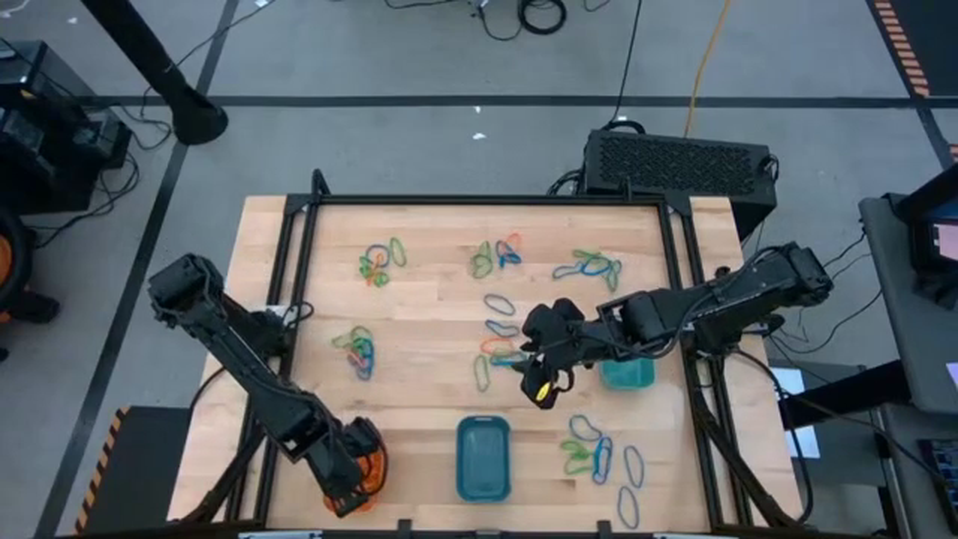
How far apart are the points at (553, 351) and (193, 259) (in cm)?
53.1
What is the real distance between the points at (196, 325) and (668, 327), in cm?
61.8
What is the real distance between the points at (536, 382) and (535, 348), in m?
0.050
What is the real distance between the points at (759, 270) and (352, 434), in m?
0.669
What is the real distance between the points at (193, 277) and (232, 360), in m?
0.132
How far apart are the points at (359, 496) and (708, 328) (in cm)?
67.6
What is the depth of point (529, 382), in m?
0.695
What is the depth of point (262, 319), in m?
0.896
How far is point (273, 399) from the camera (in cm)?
66.6
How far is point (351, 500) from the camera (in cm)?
74.7
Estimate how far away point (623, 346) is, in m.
0.627
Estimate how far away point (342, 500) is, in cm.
74.8
